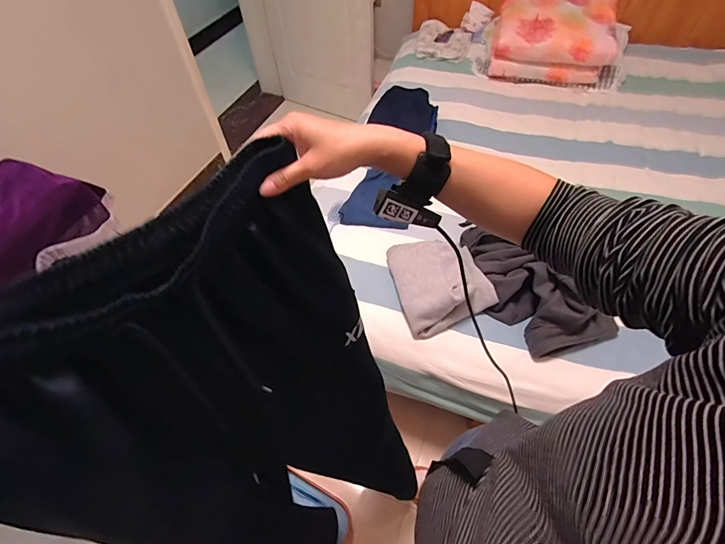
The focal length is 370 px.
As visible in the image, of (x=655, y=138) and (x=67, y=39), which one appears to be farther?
(x=67, y=39)

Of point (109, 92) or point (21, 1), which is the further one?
point (109, 92)

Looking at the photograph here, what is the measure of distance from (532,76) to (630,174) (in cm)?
65.9

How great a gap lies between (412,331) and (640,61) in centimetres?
156.7

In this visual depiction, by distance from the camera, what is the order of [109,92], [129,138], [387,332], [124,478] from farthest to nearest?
[129,138], [109,92], [387,332], [124,478]

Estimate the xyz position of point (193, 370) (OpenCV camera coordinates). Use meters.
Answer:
(-0.158, 0.093, 0.350)

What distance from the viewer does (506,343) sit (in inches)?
39.08

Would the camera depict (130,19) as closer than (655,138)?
No

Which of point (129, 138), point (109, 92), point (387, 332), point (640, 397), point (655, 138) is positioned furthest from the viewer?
point (129, 138)

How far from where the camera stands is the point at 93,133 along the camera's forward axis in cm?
201.2

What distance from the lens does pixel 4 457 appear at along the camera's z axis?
264 mm

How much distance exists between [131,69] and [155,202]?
2.584 feet

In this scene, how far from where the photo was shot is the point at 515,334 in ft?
3.287

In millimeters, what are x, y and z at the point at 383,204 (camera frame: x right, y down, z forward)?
(22, -71, 395)

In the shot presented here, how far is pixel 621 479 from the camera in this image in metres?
0.218

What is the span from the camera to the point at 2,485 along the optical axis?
0.885 ft

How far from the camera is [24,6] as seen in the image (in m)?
1.521

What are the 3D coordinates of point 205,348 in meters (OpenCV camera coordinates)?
(-0.149, 0.073, 0.354)

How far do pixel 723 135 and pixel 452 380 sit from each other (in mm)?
1408

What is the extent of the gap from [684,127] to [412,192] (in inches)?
64.54

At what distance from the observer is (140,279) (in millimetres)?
312

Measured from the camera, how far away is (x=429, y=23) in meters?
2.037

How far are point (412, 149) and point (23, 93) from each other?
224.0 cm
